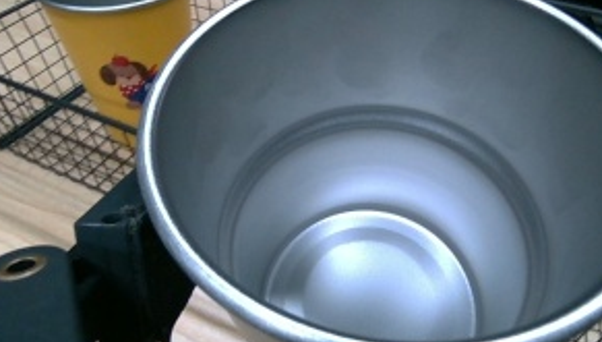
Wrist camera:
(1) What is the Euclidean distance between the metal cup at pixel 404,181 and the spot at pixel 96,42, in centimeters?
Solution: 19.4
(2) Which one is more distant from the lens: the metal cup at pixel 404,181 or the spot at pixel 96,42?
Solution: spot at pixel 96,42
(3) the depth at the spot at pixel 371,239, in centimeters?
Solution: 12.3
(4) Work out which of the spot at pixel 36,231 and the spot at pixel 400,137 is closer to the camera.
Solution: spot at pixel 400,137
